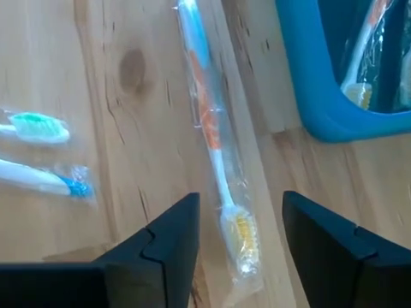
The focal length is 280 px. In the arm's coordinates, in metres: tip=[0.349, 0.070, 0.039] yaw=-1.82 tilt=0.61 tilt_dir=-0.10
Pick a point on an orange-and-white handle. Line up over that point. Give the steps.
Orange-and-white handle: pixel (216, 154)
Spot straight below the gripper: (247, 206)
Error right in the picture: about -0.017 m
Error up in the picture: about 0.029 m
Picture right, in the arm's axes = (cos(yaw), sin(yaw)) = (cos(-1.82), sin(-1.82)) = (-0.247, -0.969)
Picture up, in the arm's axes = (-sin(yaw), cos(yaw)) = (0.969, -0.247)
Move = error right * picture right + error up * picture up = -0.017 * (-0.247, -0.969) + 0.029 * (0.969, -0.247) = (0.032, 0.009) m
Goal = tip + move = (0.349, 0.070) + (0.032, 0.009) = (0.381, 0.079) m
Length of the move = sqrt(0.032^2 + 0.009^2) = 0.033 m
Lined up before the move (within 0.02 m)? 0.033 >= 0.02, so no
